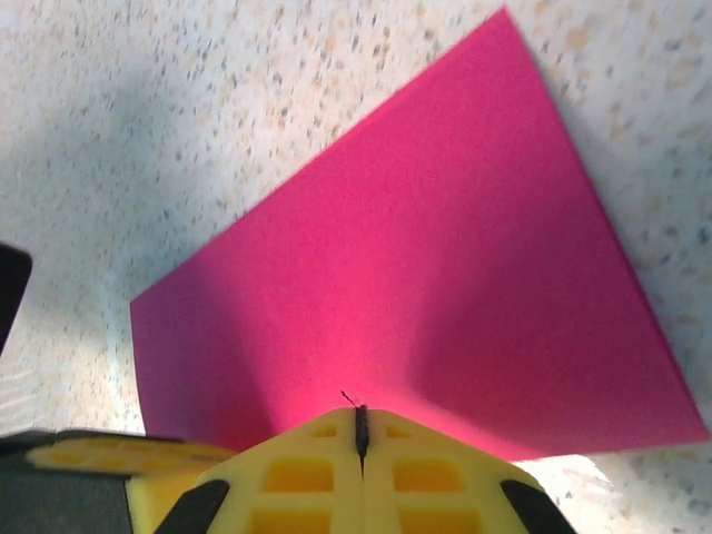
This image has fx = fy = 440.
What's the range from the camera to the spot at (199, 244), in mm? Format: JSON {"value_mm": 175}
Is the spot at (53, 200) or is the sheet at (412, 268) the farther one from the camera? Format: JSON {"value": "spot at (53, 200)"}
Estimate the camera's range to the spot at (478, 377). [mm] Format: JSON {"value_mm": 105}
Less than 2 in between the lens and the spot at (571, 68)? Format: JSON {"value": false}
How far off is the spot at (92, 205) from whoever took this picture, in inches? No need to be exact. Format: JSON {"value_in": 9}
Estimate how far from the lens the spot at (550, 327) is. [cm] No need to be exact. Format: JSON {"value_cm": 9}
